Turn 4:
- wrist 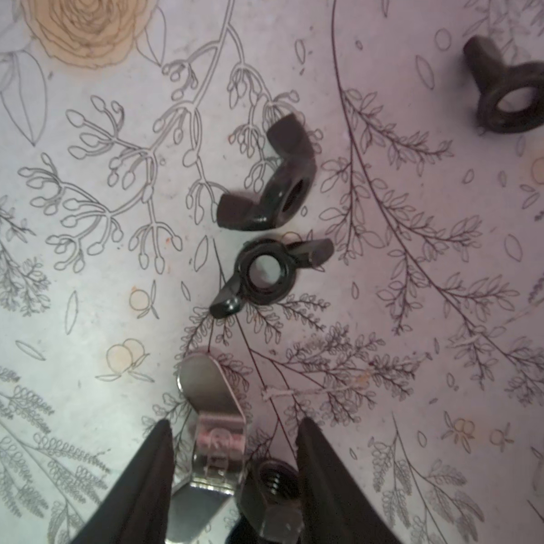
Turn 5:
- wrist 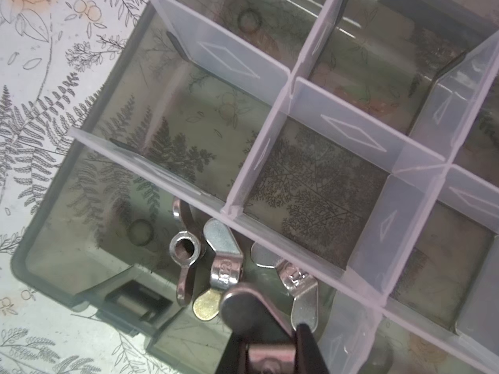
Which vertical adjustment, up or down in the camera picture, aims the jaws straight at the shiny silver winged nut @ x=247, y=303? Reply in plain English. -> In the picture, up.
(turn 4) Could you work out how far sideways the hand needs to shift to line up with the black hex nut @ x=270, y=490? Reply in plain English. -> I'd say 0.5 inches right.
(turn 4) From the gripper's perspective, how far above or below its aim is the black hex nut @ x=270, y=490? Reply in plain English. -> About 0.8 inches down.
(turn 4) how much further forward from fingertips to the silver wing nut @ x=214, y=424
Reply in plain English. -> 0.2 inches more.
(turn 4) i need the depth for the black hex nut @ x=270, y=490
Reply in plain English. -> Maybe 4.0 inches.
